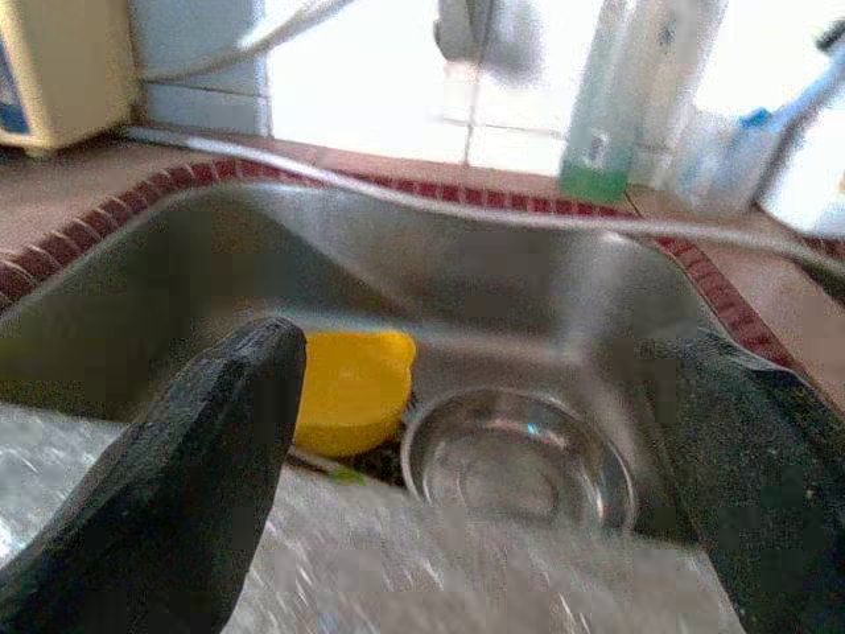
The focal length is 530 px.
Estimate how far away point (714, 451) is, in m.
0.078
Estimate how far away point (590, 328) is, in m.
0.447
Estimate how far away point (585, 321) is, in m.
0.448
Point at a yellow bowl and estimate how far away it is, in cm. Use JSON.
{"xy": [346, 391], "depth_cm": 36.2}
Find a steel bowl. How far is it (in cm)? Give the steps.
Location: (518, 456)
Edge pixels: (410, 430), (629, 479)
Size in pixels = √((629 − 410)² + (479 − 430)²) = 224 px
Actual size ≈ 15.7 cm
Depth = focal length × actual size ÷ size in pixels = 530 × 15.7 ÷ 224 = 37.1 cm
